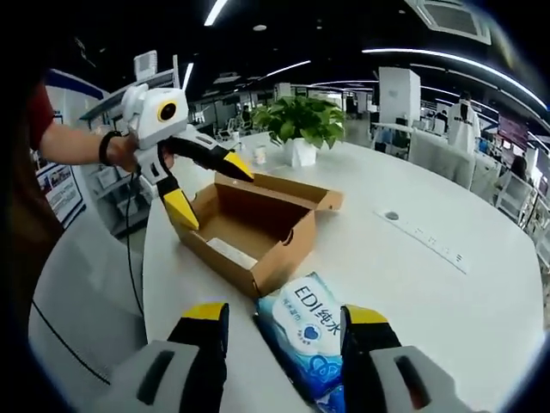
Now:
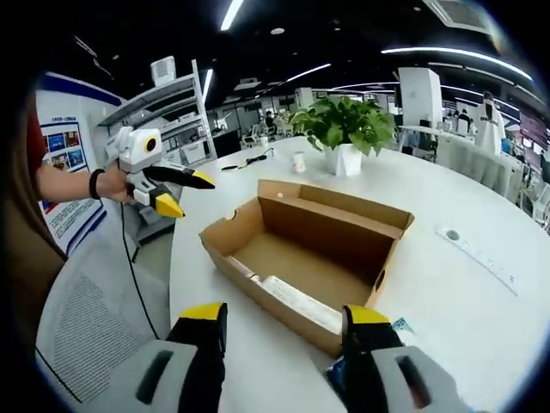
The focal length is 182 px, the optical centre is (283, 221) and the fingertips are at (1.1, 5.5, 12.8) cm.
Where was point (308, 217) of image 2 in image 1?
[252, 197]
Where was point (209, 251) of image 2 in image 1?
[174, 226]
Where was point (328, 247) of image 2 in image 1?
[266, 221]
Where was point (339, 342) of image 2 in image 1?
[251, 279]
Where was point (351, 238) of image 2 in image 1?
[282, 213]
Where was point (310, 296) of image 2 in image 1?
[238, 249]
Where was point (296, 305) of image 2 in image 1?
[226, 254]
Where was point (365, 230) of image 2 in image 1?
[290, 204]
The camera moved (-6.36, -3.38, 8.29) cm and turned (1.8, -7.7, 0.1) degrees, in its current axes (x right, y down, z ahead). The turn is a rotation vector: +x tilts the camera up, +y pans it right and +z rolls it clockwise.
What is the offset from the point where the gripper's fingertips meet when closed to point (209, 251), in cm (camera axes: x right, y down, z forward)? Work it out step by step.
Match in image 1: (174, 226)
Lens distortion: too large to triangulate
Depth by eye ≈ 30.0 cm
Right of the camera ≈ -13.2 cm
Down from the camera ≈ 5.3 cm
Offset = (right, down, depth) − fingertips = (-13.2, 5.3, 30.0) − (1.1, 5.5, 12.8) = (-14.3, -0.2, 17.2) cm
Between the fingers? no
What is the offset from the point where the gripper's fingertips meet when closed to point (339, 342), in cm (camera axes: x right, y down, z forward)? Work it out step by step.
Match in image 1: (251, 279)
Lens distortion: too large to triangulate
Depth by eye ≈ 13.7 cm
Right of the camera ≈ 5.3 cm
Down from the camera ≈ 11.3 cm
Offset = (right, down, depth) − fingertips = (5.3, 11.3, 13.7) − (1.1, 5.5, 12.8) = (4.2, 5.8, 0.9) cm
Between the fingers? no
